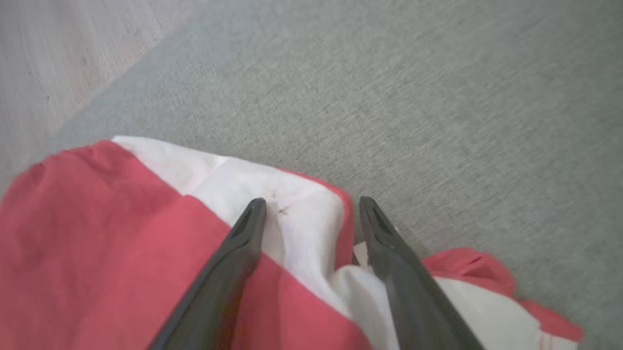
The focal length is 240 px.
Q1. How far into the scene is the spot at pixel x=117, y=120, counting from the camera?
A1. About 17.6 cm.

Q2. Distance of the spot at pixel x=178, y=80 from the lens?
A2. Roughly 16.5 cm from the viewpoint.

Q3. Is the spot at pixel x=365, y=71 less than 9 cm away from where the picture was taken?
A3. No

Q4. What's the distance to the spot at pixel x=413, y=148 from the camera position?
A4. I'd estimate 12.3 cm.

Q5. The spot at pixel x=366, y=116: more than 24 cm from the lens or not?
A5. No

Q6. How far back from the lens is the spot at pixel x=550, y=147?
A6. 11.1 cm.

